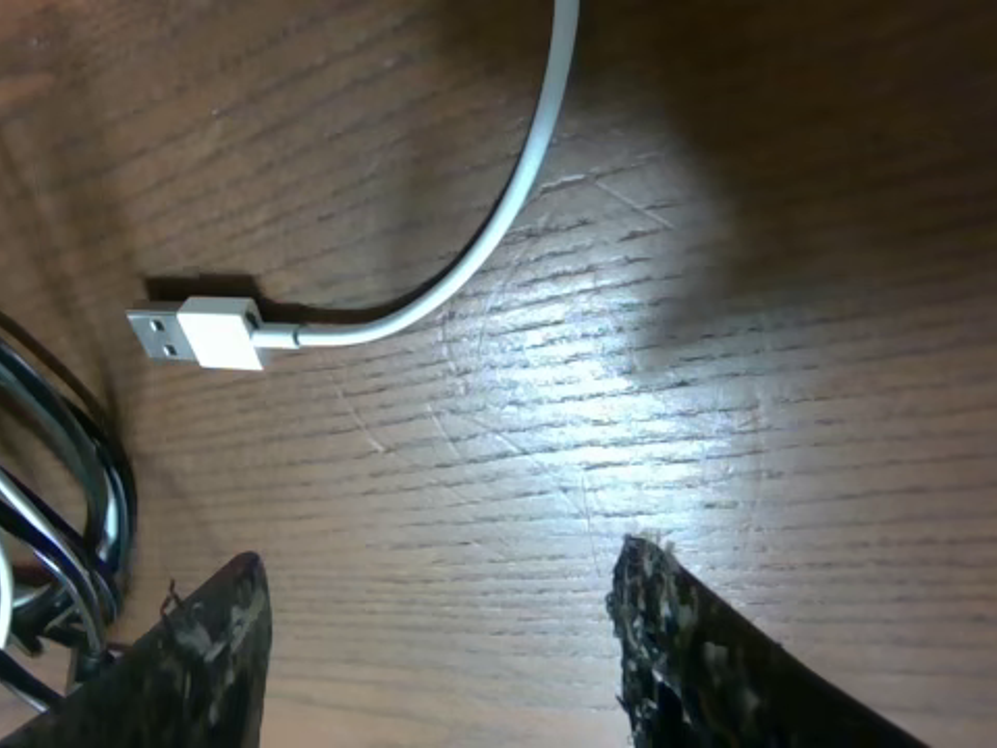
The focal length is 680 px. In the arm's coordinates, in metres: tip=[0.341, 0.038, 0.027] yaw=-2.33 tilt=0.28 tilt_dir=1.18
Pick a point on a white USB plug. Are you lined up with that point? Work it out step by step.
White USB plug: at (204, 335)
Going straight down, the gripper lands at: (480, 454)
Offset right in the picture: about -0.053 m
Offset up in the picture: about 0.020 m
Picture right, in the arm's axes = (cos(yaw), sin(yaw)) = (cos(-2.33), sin(-2.33)) = (-0.688, -0.725)
Picture up, in the arm's axes = (-sin(yaw), cos(yaw)) = (0.725, -0.688)
Move = offset right * picture right + offset up * picture up = -0.053 * (-0.688, -0.725) + 0.020 * (0.725, -0.688) = (0.051, 0.025) m
New position = tip + move = (0.341, 0.038) + (0.051, 0.025) = (0.392, 0.063) m
Distance to move = sqrt(0.051^2 + 0.025^2) = 0.057 m
Lined up (within 0.02 m)? 0.057 >= 0.02, so no
